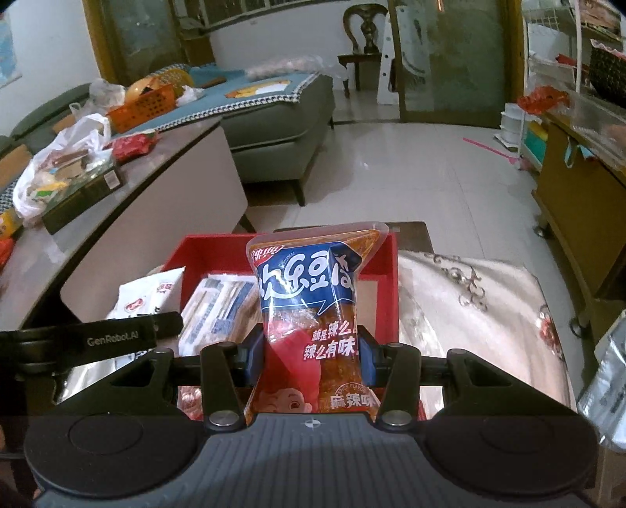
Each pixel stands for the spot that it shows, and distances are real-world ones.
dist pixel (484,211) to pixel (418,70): 113.0 centimetres
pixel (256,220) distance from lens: 100.9 centimetres
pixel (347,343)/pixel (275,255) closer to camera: pixel (347,343)
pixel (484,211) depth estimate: 85.2 centimetres
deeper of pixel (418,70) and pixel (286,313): pixel (418,70)
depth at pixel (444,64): 128.4 centimetres
